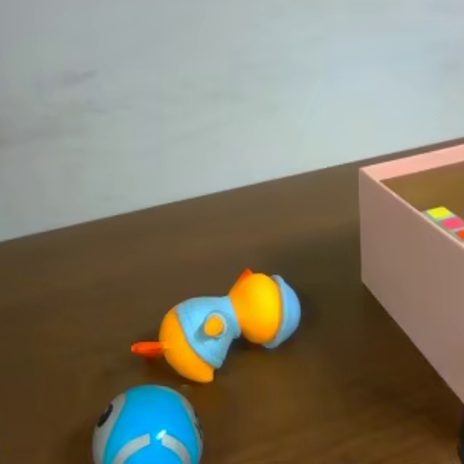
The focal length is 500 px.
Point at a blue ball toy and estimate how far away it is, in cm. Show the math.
Pixel: (148, 431)
Opposite edges: (93, 442), (200, 442)
Size in the image = 200 - 93 = 107 px
True size ≈ 5.6 cm
Distance = focal length * true size / size in the image = 500 * 5.6 / 107 = 26.2 cm
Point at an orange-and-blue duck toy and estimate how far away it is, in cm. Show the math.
Pixel: (254, 315)
Opposite edges: (165, 357), (292, 291)
Size in the image = sqrt((292 - 165)^2 + (357 - 291)^2) = 143 px
True size ≈ 10.0 cm
Distance = focal length * true size / size in the image = 500 * 10.0 / 143 = 35.0 cm
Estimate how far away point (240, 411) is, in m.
0.321
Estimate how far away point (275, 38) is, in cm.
56.4
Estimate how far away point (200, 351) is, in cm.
32.9
